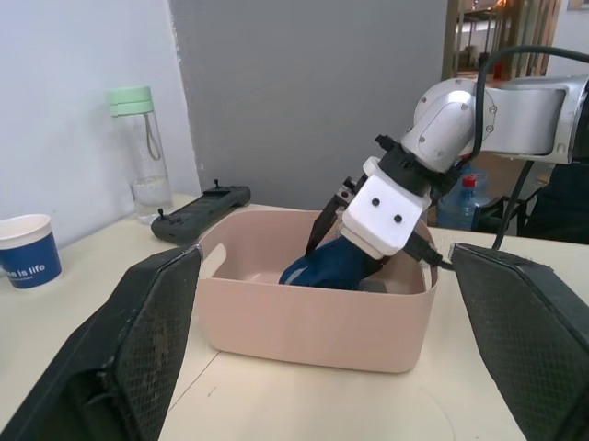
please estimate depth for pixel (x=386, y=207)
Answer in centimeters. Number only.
26.0
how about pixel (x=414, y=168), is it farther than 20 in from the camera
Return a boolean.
False
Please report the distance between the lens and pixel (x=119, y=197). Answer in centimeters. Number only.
72.1
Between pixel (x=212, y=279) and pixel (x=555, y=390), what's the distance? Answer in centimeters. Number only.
29.0
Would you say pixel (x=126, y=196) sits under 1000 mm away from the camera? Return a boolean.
True
